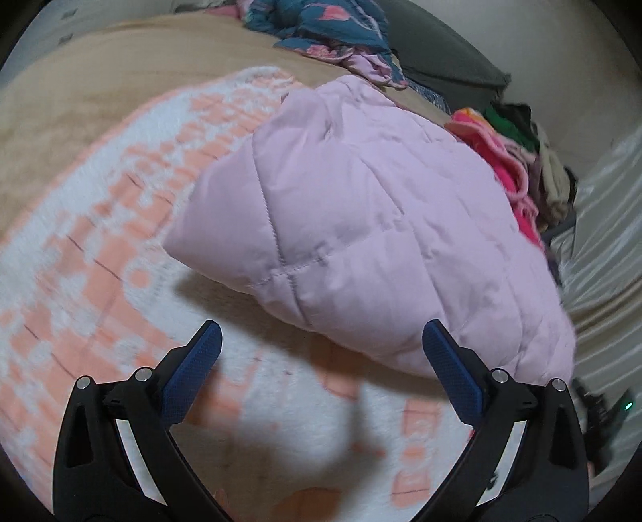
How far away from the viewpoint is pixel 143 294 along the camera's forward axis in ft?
0.428

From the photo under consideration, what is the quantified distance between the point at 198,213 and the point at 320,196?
0.059 metres

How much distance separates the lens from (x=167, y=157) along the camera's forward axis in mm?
196

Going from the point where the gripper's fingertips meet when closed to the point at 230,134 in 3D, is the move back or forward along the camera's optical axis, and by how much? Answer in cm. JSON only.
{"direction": "forward", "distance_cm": 12.2}

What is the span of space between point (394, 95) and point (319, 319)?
1.022 m

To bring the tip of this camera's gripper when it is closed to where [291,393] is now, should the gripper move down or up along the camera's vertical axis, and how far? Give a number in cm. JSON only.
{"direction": "down", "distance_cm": 4.2}

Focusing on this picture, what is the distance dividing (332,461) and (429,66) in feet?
6.484

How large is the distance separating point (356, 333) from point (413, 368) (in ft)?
0.167

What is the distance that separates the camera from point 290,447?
102 millimetres

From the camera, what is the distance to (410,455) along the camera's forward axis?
12.2 centimetres

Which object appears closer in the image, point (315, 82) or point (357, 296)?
point (357, 296)

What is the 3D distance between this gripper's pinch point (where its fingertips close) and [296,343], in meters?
0.025

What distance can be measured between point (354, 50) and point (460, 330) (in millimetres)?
980

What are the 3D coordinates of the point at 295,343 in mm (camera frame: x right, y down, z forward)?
(-15, 52, 140)

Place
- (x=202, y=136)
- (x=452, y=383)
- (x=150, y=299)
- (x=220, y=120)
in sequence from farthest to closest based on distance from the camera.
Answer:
(x=220, y=120), (x=202, y=136), (x=150, y=299), (x=452, y=383)

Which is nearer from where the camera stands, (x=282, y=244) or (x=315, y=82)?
(x=282, y=244)

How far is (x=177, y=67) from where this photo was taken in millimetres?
315

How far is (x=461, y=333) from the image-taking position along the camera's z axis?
124 mm

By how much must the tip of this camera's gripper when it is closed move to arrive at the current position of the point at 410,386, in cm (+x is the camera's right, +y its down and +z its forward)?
(6.6, 6.3, 2.6)

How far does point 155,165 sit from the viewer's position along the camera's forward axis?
0.186 meters

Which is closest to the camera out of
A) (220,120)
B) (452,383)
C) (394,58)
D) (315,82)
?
(452,383)

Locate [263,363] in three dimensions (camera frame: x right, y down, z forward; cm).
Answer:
(-3.2, 6.0, 12.5)

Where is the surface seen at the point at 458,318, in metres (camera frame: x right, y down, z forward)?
(0.079, 0.036, 0.123)

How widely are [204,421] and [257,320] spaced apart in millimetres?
68

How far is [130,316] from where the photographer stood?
0.119 meters

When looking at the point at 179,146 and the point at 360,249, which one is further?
the point at 179,146

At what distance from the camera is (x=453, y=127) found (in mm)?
639
